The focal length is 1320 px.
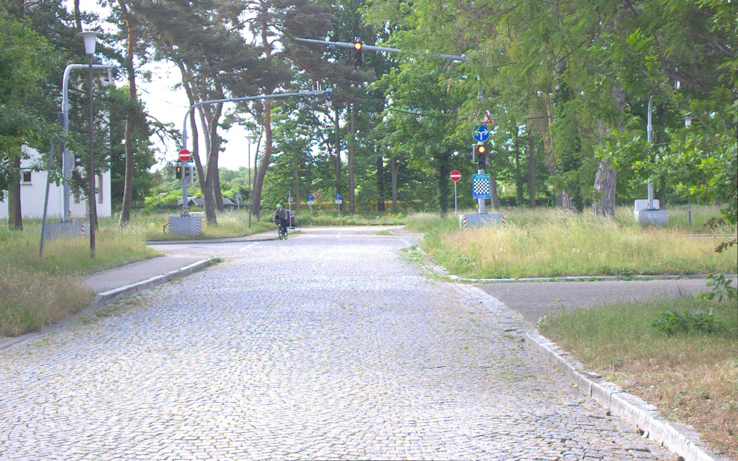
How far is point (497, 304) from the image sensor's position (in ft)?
66.6

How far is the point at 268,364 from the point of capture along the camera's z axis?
41.2 ft

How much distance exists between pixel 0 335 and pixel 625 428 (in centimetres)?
963

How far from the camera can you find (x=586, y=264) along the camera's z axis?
26646 mm

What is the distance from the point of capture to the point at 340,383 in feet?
36.6

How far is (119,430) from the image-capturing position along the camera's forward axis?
8.93 meters

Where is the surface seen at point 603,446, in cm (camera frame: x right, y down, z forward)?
(150, 139, 835)

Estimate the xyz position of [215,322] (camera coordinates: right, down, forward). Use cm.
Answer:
(-196, 124, 1712)

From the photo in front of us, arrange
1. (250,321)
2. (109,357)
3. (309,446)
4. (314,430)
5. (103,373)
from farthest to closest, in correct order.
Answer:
(250,321) > (109,357) > (103,373) > (314,430) > (309,446)

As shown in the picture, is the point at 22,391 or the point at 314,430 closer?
the point at 314,430

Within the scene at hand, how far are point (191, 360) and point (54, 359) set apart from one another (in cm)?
171

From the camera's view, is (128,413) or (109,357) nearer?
(128,413)

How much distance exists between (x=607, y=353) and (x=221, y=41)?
181 ft

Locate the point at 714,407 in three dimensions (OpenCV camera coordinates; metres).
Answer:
(2.27, 1.18, 8.59)

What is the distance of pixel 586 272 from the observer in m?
26.3

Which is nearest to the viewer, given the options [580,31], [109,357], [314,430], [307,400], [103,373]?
[314,430]

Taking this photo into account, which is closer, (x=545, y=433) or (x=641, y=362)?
(x=545, y=433)

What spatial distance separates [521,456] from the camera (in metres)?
7.86

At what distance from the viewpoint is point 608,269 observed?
26.2 meters

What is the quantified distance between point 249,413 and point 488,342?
568 cm

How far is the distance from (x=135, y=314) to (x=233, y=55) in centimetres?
4856

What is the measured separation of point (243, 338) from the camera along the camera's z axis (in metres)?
14.9

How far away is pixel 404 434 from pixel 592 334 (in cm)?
501
